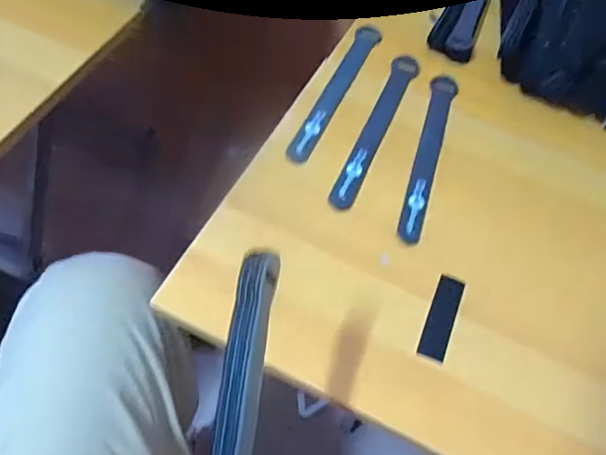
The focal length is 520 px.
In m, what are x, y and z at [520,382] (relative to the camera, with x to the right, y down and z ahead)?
(0.149, 0.107, 0.357)

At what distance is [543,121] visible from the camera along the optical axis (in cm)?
48.6

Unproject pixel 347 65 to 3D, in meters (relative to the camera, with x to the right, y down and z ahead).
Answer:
(0.044, -0.159, 0.512)

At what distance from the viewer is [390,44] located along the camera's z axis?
53.3 cm

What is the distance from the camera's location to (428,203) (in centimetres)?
43.2

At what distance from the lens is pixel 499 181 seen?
440 millimetres

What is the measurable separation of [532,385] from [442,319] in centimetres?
7.2

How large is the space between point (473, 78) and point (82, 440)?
1.524 ft

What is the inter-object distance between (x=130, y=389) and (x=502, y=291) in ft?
0.917

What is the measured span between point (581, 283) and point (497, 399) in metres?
0.111

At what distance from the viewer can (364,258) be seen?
400 millimetres

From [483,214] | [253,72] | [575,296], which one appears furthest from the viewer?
[253,72]

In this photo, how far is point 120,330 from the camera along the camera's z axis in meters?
0.385

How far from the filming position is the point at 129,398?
36.9 centimetres

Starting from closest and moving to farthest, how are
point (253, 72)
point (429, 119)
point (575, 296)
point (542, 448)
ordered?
1. point (542, 448)
2. point (575, 296)
3. point (429, 119)
4. point (253, 72)

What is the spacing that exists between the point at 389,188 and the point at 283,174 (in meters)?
0.089

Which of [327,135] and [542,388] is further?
[327,135]

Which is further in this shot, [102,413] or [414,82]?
[414,82]

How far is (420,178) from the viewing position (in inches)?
17.48

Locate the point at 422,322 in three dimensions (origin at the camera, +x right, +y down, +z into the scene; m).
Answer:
(0.086, 0.068, 0.375)

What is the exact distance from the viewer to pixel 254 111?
2.053ft

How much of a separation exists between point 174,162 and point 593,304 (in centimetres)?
44.0
